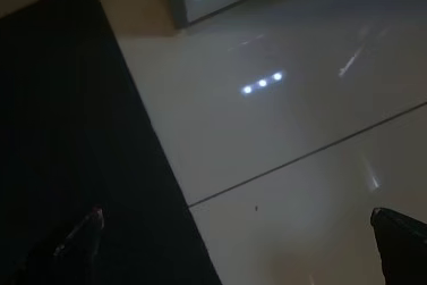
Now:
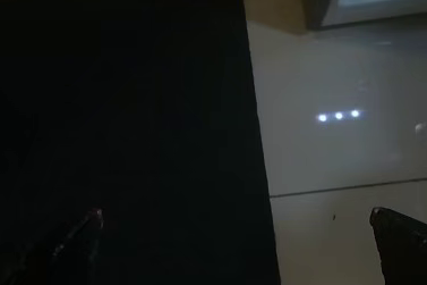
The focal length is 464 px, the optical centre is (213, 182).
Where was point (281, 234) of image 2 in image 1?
[211, 241]
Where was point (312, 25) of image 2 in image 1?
[180, 23]
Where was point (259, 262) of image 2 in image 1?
[199, 275]
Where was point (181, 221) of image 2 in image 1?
[112, 258]
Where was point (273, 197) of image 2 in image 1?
[192, 205]
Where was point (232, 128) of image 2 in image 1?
[134, 151]
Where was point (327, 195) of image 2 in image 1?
[245, 189]
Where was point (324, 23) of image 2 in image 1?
[190, 18]
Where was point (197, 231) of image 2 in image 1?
[130, 262]
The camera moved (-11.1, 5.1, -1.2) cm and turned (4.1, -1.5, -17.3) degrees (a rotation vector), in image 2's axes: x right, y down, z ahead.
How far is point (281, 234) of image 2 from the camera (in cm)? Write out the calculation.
Same point in image 1: (211, 241)
Lens distortion: small
With the camera's turn undone = (211, 241) rotated by (-4.1, 1.5, 17.3) degrees = (200, 273)
Disparity in x = 200 - 281 = -81 px
Pixels from centre = 200 - 213 = -13 px
Depth = (focal length × move right - pixels from centre × move ahead) / disparity = (464 × (-11.1) - (-13) × (-1.2)) / (-81) = (-5150.4 - 15.6) / (-81) = -5166 / (-81) = 63.8 cm
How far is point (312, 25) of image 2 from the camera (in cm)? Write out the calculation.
Same point in image 1: (180, 23)
Lens distortion: small
With the camera's turn undone = (180, 23) rotated by (-4.1, 1.5, 17.3) degrees = (235, 58)
Disparity in x = 235 - 312 = -77 px
Pixels from centre = 235 - 213 = 22 px
Depth = (focal length × move right - pixels from centre × move ahead) / disparity = (464 × (-11.1) - 22 × (-1.2)) / (-77) = (-5150.4 - (-26.4)) / (-77) = -5124 / (-77) = 66.5 cm
